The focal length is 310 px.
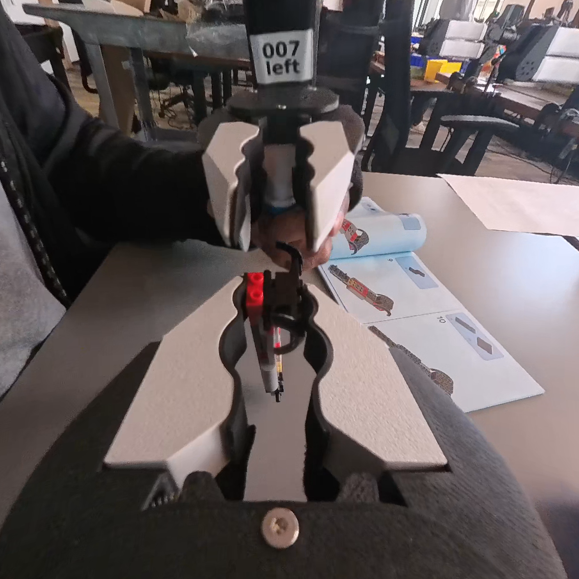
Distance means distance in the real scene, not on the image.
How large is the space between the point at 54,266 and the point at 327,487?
0.980ft

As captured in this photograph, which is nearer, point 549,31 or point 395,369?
point 395,369

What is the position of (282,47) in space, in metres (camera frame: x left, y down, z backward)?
(0.005, -0.152, -0.211)

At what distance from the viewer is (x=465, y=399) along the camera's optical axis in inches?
9.33

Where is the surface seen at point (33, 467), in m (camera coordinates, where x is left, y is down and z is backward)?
(0.150, 0.105, -0.173)

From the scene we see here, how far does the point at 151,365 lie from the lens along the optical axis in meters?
0.084

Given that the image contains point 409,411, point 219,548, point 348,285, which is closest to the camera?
point 219,548

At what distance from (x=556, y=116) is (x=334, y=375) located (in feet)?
4.628

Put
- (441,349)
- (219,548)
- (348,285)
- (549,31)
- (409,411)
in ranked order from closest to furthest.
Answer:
(219,548)
(409,411)
(441,349)
(348,285)
(549,31)

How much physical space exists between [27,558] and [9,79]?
1.142 ft

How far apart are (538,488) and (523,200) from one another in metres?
0.507

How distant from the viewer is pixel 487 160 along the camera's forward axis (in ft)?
11.537

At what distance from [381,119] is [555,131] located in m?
0.702

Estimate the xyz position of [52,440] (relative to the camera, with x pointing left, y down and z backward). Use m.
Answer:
(0.148, 0.095, -0.186)

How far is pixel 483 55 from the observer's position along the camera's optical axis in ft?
4.866

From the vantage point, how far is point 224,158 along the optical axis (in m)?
0.158

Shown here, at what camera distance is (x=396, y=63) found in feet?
3.857

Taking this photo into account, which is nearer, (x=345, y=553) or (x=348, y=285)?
(x=345, y=553)

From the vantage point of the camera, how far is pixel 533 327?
1.012 feet

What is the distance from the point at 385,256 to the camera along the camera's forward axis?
0.377 metres

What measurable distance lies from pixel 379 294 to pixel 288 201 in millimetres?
152

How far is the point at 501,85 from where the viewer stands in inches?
60.65

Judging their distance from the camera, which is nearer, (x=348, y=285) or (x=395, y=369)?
(x=395, y=369)
